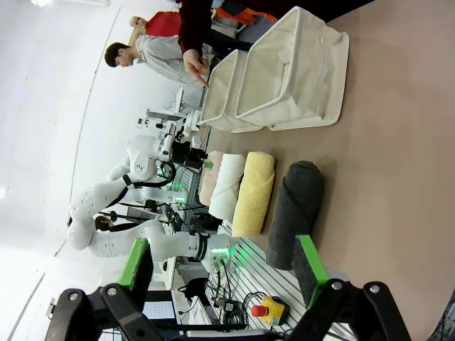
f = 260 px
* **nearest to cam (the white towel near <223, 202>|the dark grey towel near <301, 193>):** the dark grey towel
